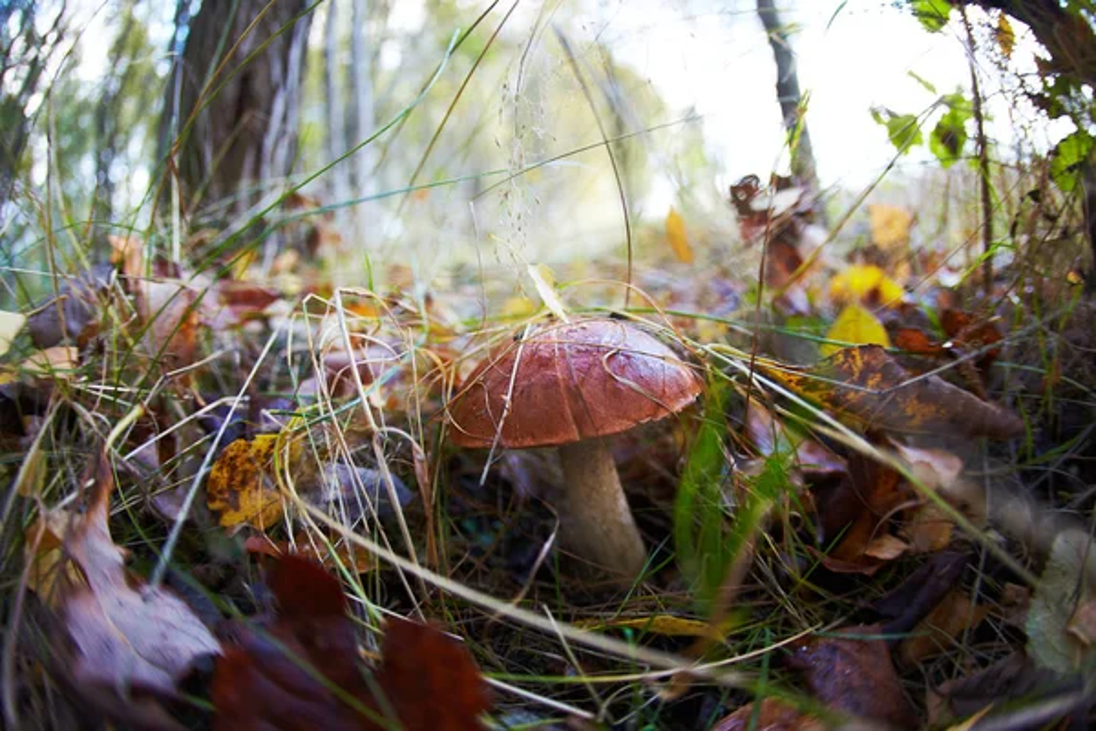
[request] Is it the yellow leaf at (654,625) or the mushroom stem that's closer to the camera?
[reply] The yellow leaf
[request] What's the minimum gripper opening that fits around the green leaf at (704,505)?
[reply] 0.7 in
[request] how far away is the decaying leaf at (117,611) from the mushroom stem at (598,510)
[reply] 6.9 in
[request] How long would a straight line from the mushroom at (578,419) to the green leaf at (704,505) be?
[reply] 2.4 in
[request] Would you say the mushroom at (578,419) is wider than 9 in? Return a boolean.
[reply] False
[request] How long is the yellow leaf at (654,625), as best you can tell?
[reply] 1.8 in
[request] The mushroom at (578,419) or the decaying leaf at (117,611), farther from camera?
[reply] The mushroom
